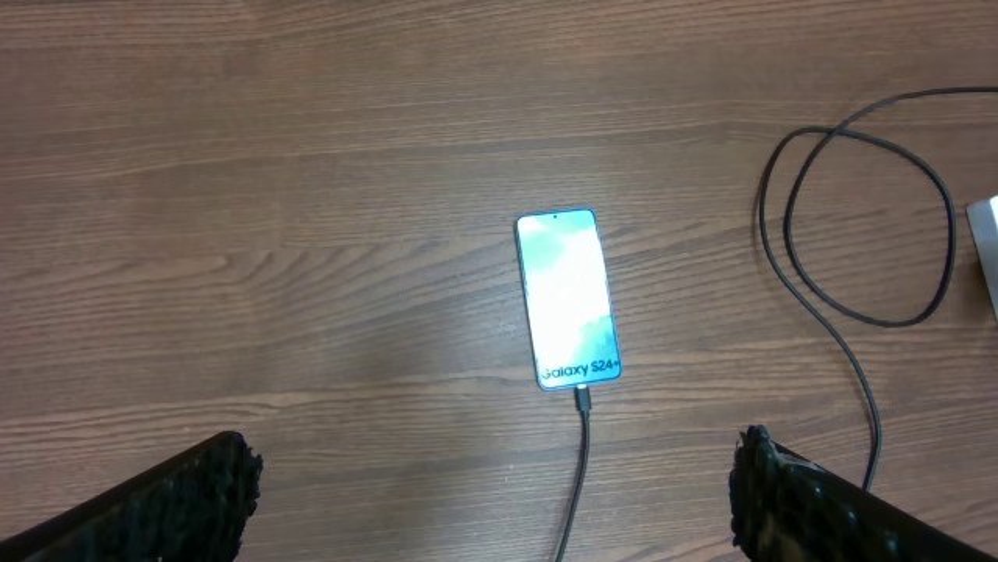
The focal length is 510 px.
Along the line the hand is pointing, how far ahead of the fingertips does the phone located at (563, 267) lie? Roughly is fine.
approx. 349 mm
Relative to the hand, does the phone located at (563, 267) fall on the left or right?
right
